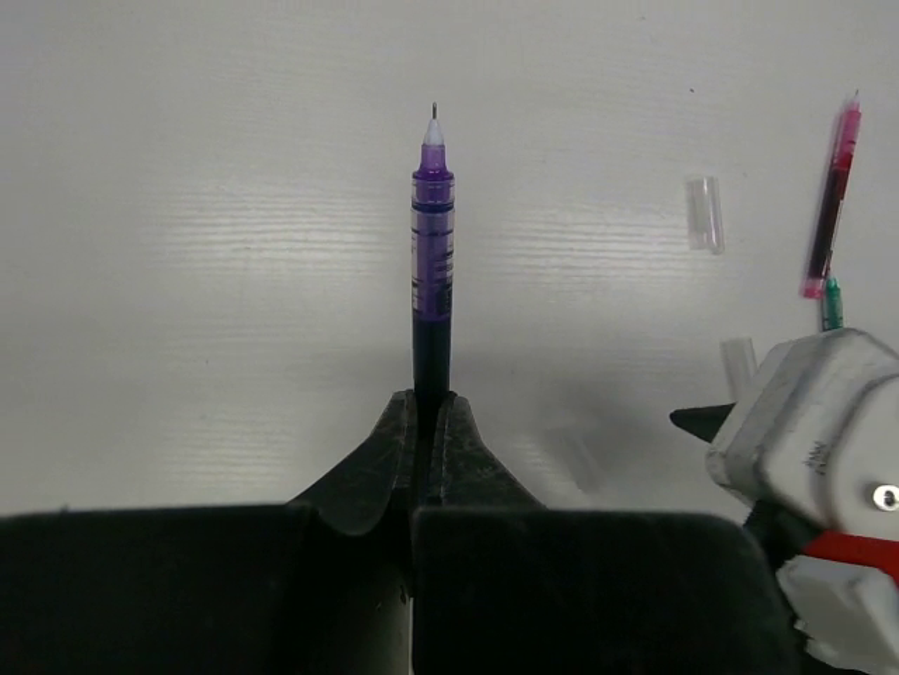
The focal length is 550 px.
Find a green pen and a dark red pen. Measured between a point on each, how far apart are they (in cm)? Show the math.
Green pen: pixel (832, 303), depth ≈ 32.6 cm
Dark red pen: pixel (850, 120), depth ≈ 32.1 cm
Offset in the image plane ≈ 10.8 cm
Depth offset = 32.6 − 32.1 = 0.5 cm
Total distance = √(offset in the image plane² + depth offset²) = √(10.8² + 0.5²) = 10.8 cm
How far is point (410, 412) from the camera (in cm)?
12.6
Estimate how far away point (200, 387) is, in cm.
28.2
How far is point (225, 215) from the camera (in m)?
0.277
